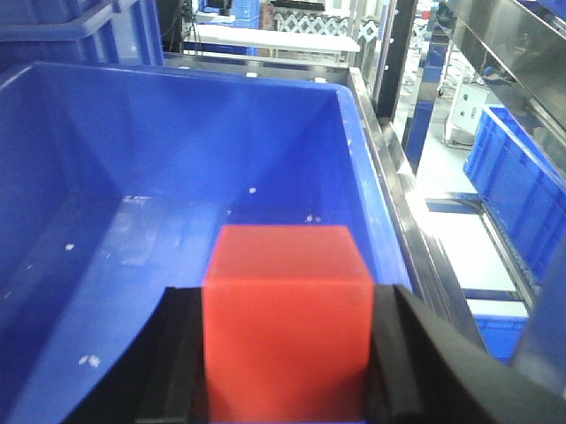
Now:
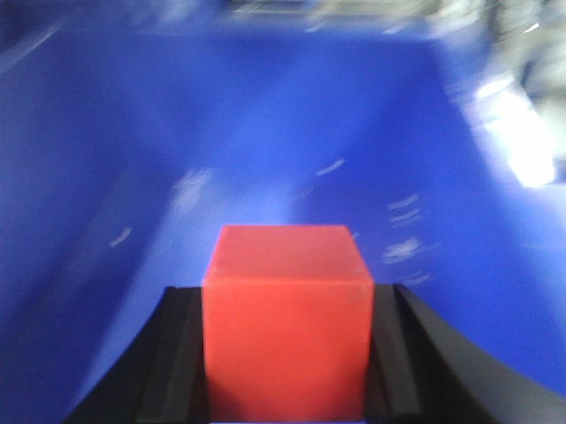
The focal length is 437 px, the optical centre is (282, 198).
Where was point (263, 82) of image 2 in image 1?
[196, 118]
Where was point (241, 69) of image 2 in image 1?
[179, 107]
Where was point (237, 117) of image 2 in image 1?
[175, 145]
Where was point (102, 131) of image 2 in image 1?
[56, 155]
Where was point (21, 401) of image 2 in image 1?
out of view
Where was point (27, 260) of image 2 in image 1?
out of view
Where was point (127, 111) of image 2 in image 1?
[80, 139]
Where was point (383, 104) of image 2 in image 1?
[291, 138]
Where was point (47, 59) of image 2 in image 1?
[16, 94]
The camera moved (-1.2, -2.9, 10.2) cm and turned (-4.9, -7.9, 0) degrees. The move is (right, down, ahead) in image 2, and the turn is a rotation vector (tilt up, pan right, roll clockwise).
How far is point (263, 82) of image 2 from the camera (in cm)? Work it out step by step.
Match in image 1: (196, 118)
Lens distortion: small
Corrected for the turn = (196, 118) rotated by (4.9, 7.9, 0) degrees = (256, 80)
Parallax in x = 256 - 263 = -7 px, too small to triangulate
Estimated depth ≈ 40.1 cm
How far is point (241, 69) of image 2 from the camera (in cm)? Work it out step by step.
Match in image 1: (179, 107)
Lens distortion: small
Corrected for the turn = (179, 107) rotated by (4.9, 7.9, 0) degrees = (239, 70)
Parallax in x = 239 - 241 = -2 px, too small to triangulate
Estimated depth ≈ 39.5 cm
